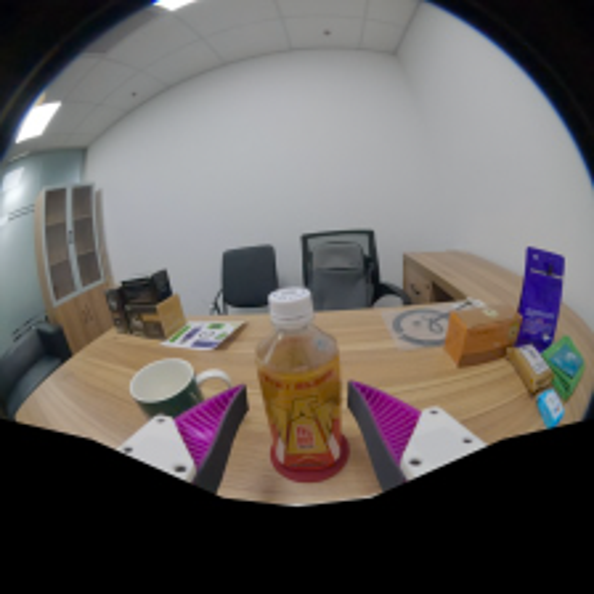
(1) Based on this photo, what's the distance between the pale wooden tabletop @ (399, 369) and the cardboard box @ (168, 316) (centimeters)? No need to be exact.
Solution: approx 53 centimeters
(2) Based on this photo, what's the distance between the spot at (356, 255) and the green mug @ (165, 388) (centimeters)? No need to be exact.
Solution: approx 101 centimeters
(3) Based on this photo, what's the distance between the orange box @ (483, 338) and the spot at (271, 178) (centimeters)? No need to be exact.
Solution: approx 162 centimeters
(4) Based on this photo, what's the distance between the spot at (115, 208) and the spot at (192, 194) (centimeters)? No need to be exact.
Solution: approx 105 centimeters
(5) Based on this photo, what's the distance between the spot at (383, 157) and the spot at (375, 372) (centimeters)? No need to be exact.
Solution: approx 161 centimeters
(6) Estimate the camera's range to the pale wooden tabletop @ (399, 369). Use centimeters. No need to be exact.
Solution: Around 34 centimeters.
